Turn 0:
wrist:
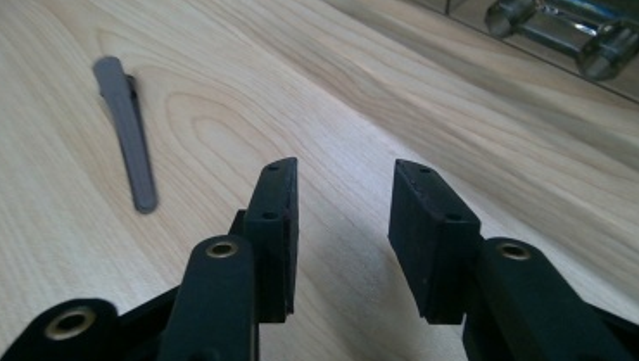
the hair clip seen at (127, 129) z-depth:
155 millimeters.
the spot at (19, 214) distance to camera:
140 millimeters.
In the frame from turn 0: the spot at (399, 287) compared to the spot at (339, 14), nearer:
The spot at (399, 287).
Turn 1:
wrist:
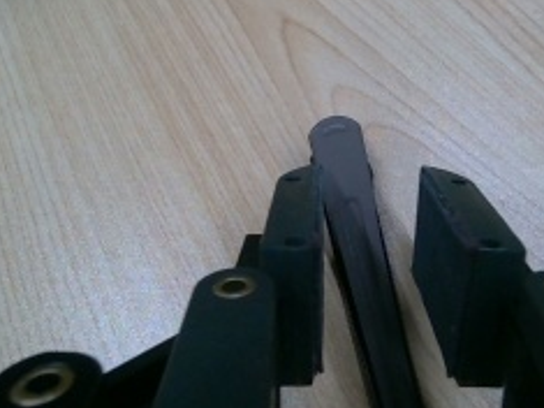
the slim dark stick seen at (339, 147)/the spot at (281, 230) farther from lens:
The slim dark stick seen at (339, 147).
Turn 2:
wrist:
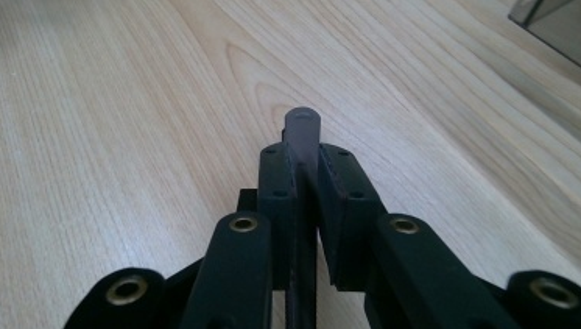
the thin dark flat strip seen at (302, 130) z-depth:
102 millimeters.
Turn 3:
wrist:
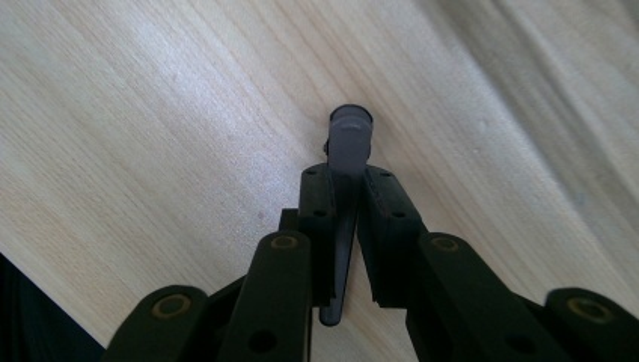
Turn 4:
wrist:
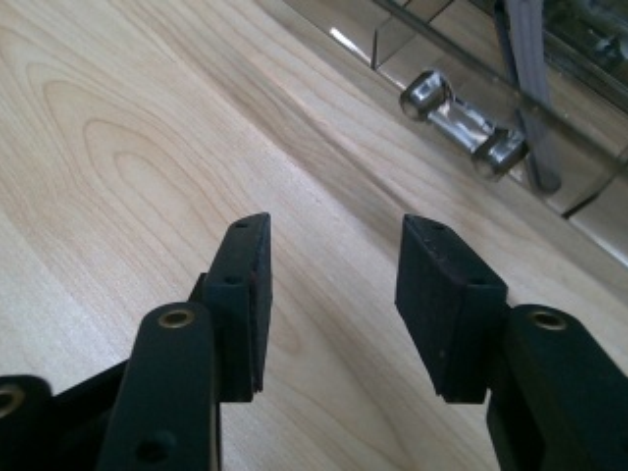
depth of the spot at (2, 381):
57 millimeters.
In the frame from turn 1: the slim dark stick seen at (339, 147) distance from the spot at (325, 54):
42 millimeters.
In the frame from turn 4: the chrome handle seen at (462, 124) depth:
111 millimeters.
